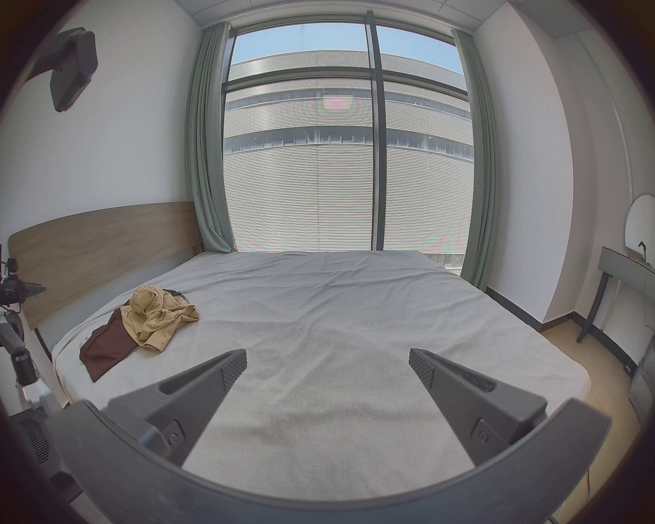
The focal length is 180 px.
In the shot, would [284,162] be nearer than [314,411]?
No

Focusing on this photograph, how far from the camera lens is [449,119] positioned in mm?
1152

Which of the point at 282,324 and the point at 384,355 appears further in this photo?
the point at 282,324

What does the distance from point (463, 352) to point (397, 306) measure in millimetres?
296

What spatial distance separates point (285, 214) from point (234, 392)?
1.39m

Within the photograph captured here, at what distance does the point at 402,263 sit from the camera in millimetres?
1125

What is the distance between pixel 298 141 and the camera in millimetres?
1321

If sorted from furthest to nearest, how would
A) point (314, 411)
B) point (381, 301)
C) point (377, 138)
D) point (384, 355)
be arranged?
point (377, 138)
point (381, 301)
point (384, 355)
point (314, 411)

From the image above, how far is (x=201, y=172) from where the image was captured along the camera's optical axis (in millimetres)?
1185

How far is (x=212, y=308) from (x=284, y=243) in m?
1.02

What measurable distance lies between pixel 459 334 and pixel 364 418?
0.40 meters

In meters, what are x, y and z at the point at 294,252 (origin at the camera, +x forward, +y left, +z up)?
(1.448, 0.269, 0.083)

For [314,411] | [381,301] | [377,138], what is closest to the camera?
[314,411]

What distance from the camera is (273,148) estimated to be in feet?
4.35

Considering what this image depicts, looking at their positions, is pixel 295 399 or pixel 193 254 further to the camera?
pixel 193 254

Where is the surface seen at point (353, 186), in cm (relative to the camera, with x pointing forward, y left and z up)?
(146.3, -23.4, 65.7)

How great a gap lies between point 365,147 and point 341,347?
61.41 inches

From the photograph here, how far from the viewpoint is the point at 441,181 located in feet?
4.33

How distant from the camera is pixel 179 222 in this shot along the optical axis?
1162 millimetres

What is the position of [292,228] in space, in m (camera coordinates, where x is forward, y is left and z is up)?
(1.535, 0.308, 0.296)

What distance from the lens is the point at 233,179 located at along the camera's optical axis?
4.494 feet

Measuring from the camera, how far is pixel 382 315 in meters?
0.59

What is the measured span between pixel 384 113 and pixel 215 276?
5.670 feet
